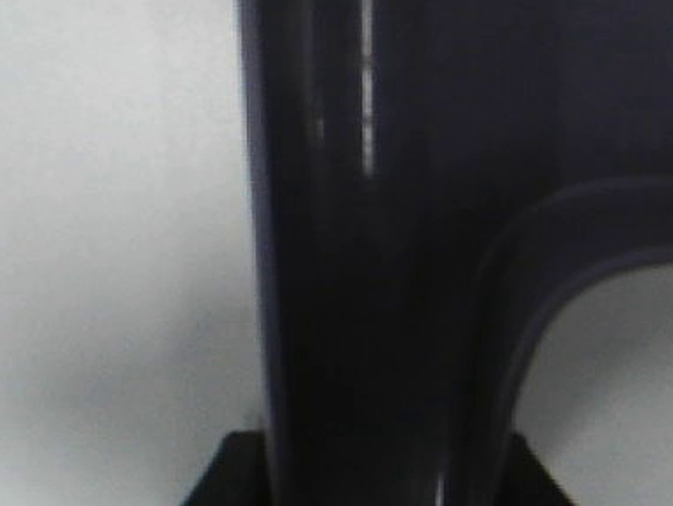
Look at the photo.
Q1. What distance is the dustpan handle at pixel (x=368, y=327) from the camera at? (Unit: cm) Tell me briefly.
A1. In camera coordinates, the dustpan handle at pixel (x=368, y=327) has a depth of 10.9 cm.

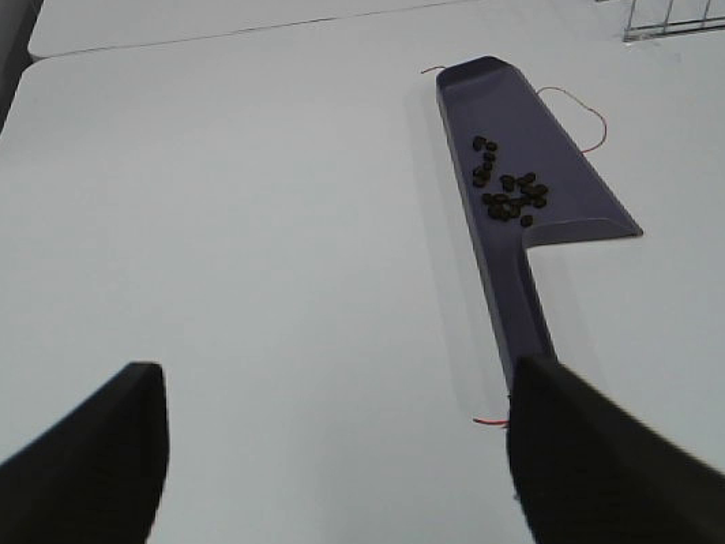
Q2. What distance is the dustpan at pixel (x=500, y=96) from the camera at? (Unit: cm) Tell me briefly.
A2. In camera coordinates, the dustpan at pixel (x=500, y=96) has a depth of 55.7 cm.

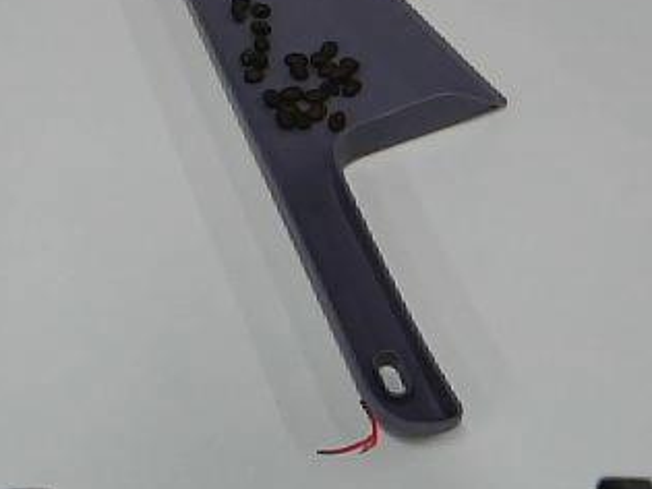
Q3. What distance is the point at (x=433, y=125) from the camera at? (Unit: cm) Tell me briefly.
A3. In camera coordinates, the point at (x=433, y=125) has a depth of 45.0 cm.

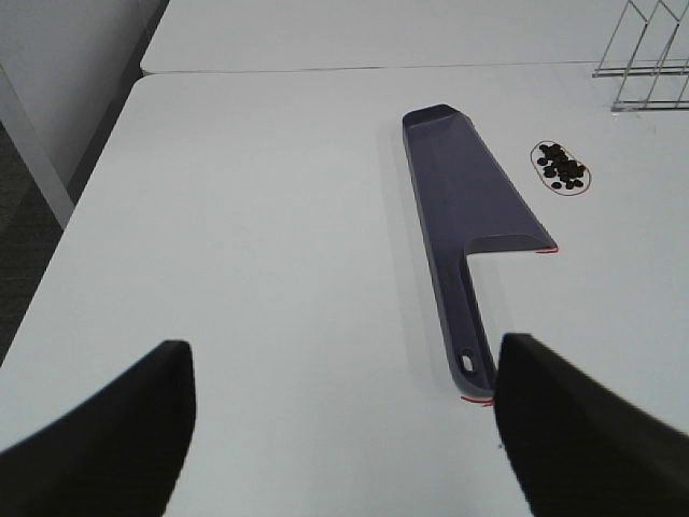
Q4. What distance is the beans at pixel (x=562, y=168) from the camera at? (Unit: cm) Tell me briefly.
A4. In camera coordinates, the beans at pixel (x=562, y=168) has a depth of 52.9 cm.

